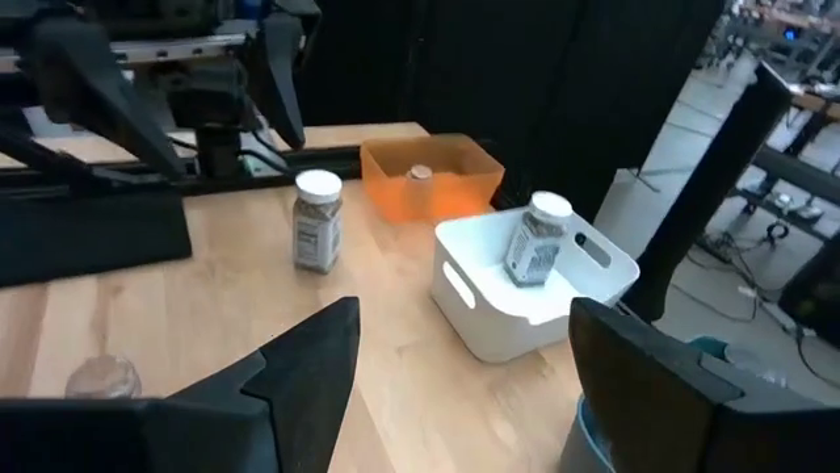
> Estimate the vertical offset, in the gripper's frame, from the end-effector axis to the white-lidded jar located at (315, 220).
8 cm down
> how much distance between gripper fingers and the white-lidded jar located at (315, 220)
34 cm
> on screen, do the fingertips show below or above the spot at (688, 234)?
below
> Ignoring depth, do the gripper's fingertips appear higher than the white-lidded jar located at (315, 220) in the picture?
no
